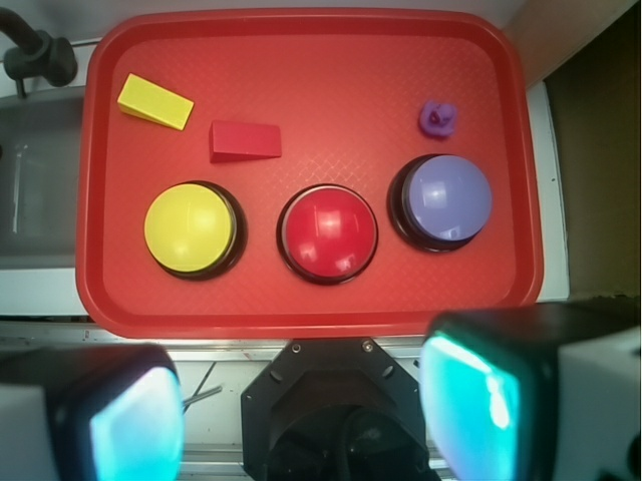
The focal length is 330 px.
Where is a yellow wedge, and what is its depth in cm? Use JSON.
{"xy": [153, 101], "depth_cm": 28.3}
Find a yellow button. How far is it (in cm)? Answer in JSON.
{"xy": [191, 228], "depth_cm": 25.6}
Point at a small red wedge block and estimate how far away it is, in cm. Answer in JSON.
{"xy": [243, 140], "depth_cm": 28.0}
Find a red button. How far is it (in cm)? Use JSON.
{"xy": [327, 232], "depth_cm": 26.3}
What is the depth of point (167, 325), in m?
0.279
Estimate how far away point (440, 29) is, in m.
0.304
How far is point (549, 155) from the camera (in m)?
0.308
